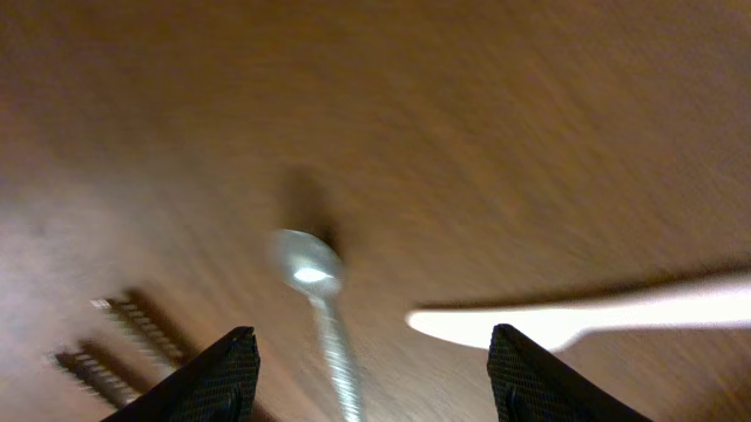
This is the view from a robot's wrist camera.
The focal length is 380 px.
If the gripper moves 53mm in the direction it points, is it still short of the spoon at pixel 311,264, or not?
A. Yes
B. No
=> A.
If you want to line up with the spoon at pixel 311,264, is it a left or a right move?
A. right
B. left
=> B.
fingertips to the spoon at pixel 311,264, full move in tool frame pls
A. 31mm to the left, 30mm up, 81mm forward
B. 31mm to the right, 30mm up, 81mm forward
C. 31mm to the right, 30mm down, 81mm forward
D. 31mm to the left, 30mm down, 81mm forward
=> D.
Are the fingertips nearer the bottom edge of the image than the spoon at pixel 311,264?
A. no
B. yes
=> B.
